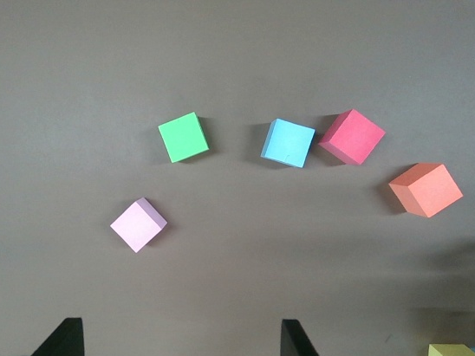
Prompt: how far left-right is the pink cube @ (139, 224) relative to the hand
Answer in m. Roughly is fine. Use signs: + is right.
Response: -0.09

Prompt: Is the green block at a distance of less than 0.8 meters from the tips of the gripper fingers?
Response: yes

